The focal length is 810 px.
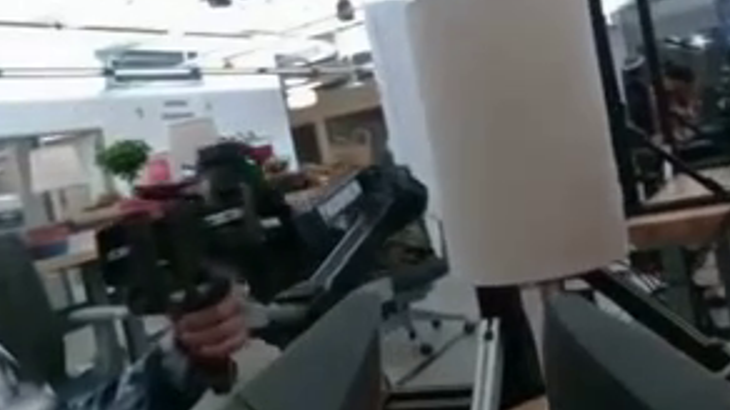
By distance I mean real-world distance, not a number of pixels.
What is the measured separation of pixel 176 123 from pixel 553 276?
4311 mm

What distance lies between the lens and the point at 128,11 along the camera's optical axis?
4.680 metres

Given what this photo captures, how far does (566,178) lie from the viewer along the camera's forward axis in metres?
0.636

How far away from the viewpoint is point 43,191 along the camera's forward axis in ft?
14.060

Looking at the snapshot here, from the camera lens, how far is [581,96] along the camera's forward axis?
0.645 meters

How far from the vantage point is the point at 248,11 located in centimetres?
492.1

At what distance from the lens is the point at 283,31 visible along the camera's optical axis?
4.983m

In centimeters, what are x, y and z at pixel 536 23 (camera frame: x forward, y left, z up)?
(63.7, -13.7, 14.4)

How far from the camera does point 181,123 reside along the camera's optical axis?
15.578 feet

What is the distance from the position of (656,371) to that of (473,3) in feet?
1.948

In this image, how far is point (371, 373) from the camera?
0.081 metres

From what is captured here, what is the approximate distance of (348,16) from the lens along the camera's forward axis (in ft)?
16.527

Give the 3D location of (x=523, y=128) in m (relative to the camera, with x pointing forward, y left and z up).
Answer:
(0.636, -0.126, 0.061)

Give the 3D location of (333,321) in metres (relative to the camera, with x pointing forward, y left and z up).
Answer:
(0.089, 0.003, -0.013)
